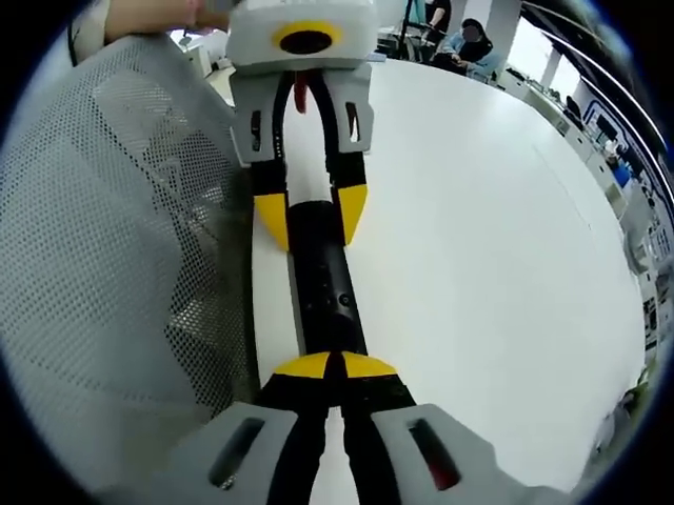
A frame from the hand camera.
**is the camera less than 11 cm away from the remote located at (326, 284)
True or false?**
False.

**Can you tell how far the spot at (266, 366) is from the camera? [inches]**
I'd say 5.4 in.

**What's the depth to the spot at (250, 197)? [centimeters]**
Its depth is about 21.6 cm.

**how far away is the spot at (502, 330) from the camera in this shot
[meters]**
Looks like 0.149 m.

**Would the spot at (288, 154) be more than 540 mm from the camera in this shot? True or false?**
False.

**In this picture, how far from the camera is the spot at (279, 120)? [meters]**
About 0.132 m from the camera.

